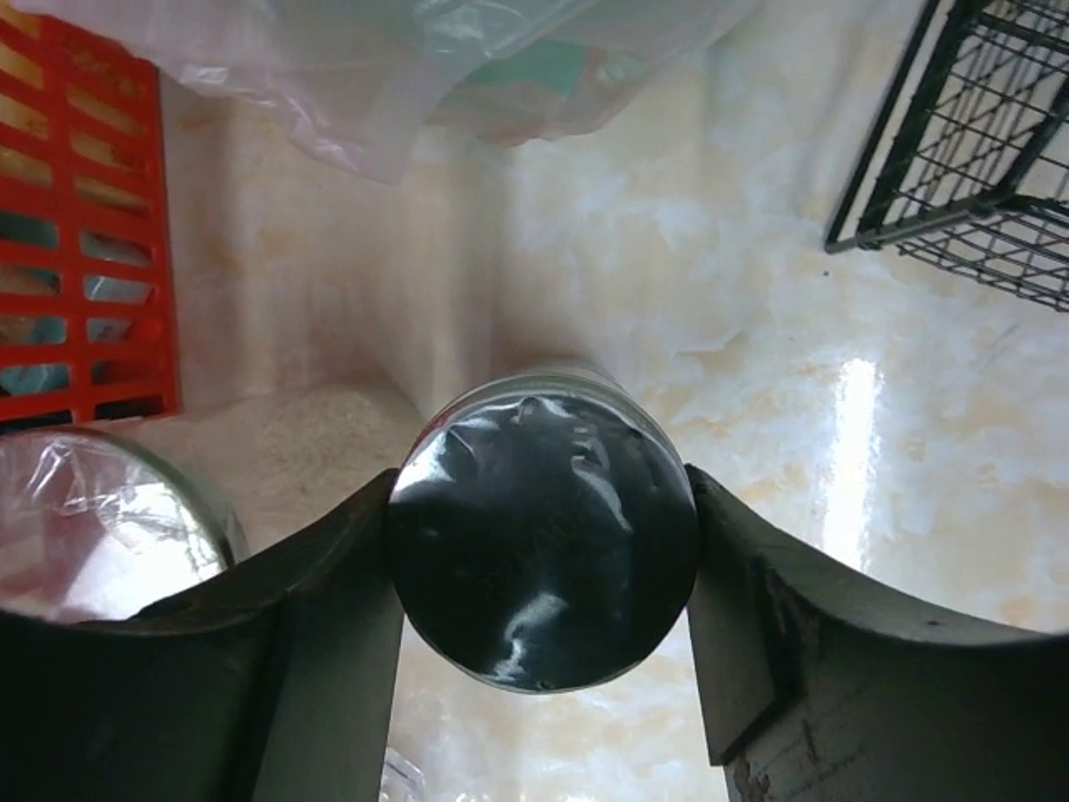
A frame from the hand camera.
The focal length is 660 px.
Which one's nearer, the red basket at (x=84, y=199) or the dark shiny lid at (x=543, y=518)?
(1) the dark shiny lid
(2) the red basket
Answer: 1
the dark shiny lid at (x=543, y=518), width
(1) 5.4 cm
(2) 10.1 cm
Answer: 1
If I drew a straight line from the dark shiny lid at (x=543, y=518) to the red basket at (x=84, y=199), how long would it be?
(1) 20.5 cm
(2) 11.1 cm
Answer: 1
